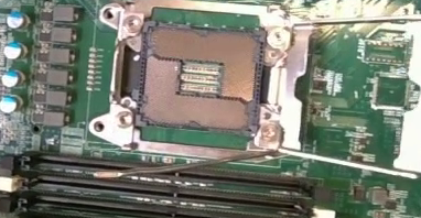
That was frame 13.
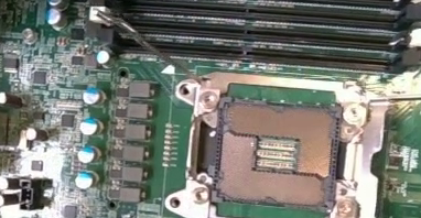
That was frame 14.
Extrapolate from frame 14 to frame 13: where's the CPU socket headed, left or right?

left

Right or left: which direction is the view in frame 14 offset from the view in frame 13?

left

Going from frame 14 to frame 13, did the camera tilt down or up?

down

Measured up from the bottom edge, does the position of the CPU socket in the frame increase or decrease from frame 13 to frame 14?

decrease

